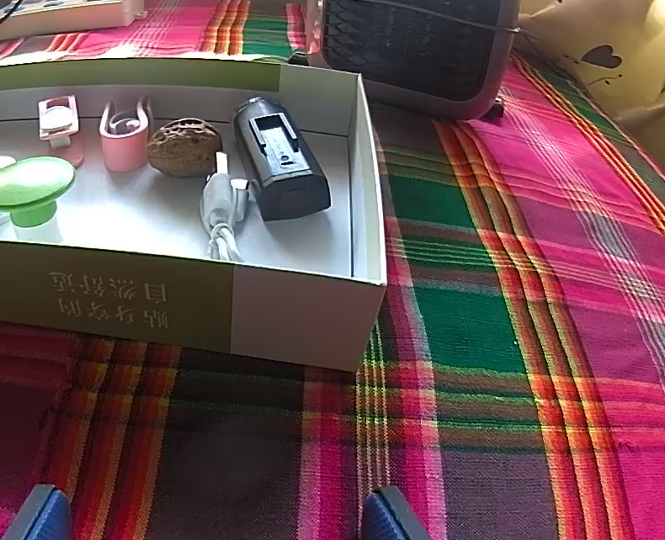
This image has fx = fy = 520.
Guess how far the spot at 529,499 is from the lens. About 13.0 cm.
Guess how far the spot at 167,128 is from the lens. About 20.0 cm.
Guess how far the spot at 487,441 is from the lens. About 14.1 cm.
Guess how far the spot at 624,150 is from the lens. About 36.1 cm.
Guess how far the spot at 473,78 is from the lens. About 27.3 cm.
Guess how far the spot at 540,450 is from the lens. About 14.2 cm.
